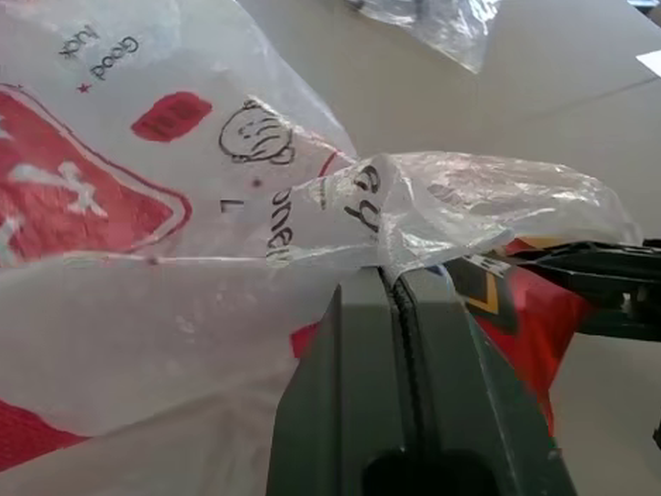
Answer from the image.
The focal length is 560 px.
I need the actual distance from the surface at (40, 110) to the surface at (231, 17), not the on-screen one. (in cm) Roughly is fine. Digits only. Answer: 7
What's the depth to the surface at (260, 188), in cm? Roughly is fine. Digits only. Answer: 15
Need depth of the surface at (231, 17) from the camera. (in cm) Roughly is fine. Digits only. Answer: 20
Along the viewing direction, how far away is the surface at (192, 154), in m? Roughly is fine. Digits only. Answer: 0.17
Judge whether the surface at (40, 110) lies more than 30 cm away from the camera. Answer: no
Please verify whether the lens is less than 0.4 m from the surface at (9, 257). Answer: yes
